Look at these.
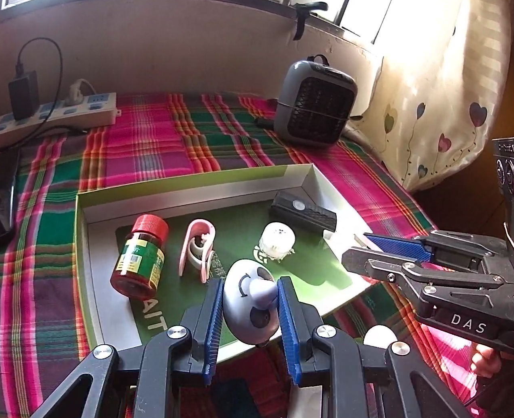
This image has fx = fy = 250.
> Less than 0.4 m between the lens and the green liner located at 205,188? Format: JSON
{"answer": true}
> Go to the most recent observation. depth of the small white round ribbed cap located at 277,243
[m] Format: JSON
{"answer_m": 0.199}
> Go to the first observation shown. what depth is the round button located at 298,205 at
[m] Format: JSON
{"answer_m": 0.232}
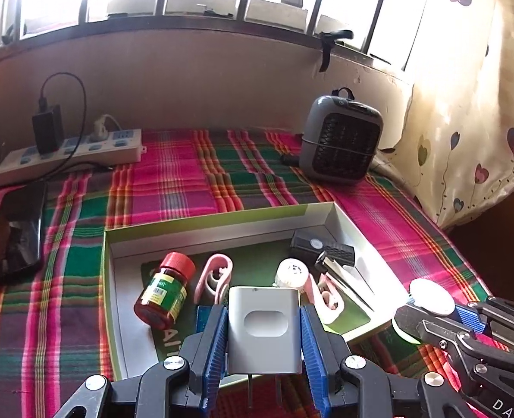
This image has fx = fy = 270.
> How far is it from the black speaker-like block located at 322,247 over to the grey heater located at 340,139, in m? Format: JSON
{"answer_m": 0.187}
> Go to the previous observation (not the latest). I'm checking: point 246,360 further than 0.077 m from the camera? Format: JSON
{"answer": true}
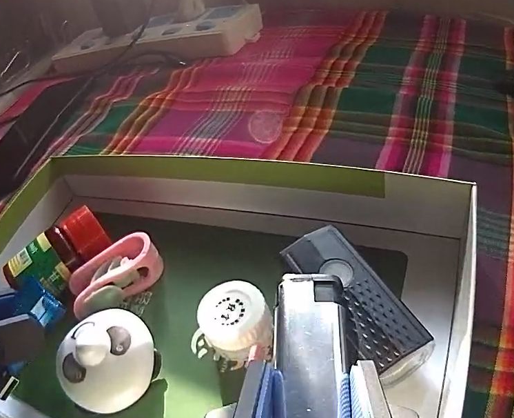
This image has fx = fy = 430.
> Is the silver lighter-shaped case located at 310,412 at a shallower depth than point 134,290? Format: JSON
{"answer": true}
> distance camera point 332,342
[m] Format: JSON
{"answer_m": 0.114}
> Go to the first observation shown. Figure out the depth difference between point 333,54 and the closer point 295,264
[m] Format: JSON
{"answer_m": 0.256}
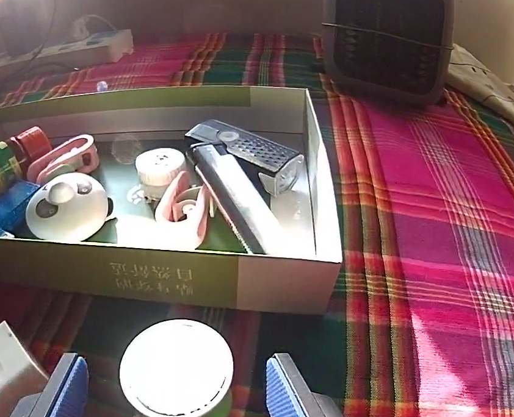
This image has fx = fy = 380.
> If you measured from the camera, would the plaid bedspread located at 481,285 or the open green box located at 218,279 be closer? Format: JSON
{"answer": "open green box"}
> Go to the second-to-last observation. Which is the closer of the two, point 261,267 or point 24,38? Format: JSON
{"answer": "point 261,267"}
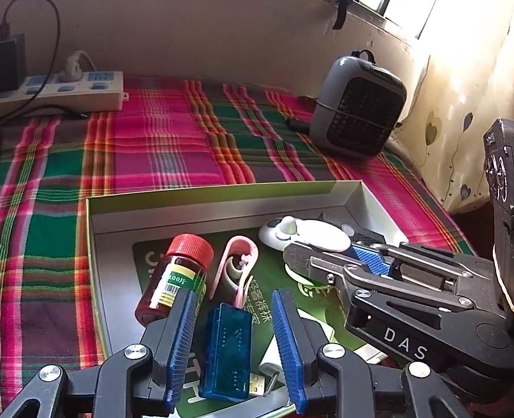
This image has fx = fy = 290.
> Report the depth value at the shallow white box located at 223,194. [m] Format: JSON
{"answer_m": 0.202}
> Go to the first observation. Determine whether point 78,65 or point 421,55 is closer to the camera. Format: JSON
{"answer": "point 78,65"}
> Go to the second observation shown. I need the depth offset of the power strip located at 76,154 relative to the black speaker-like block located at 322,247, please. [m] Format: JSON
{"answer_m": 0.066}
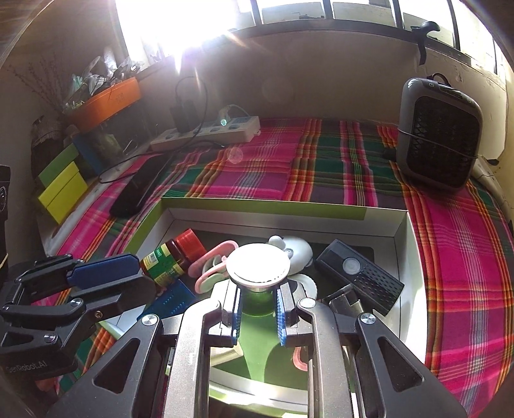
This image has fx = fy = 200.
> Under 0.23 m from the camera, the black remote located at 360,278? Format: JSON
{"answer": true}
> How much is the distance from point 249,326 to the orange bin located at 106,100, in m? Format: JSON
{"answer_m": 0.553}
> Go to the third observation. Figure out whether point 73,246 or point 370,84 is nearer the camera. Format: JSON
{"answer": "point 73,246"}
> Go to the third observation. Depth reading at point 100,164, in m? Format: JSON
{"answer_m": 0.231}
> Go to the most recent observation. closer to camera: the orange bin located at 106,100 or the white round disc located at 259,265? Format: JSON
{"answer": "white round disc"}
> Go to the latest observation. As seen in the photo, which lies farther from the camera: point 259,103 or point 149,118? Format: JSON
{"answer": "point 149,118"}
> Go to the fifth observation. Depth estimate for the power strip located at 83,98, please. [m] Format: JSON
{"answer_m": 0.264}
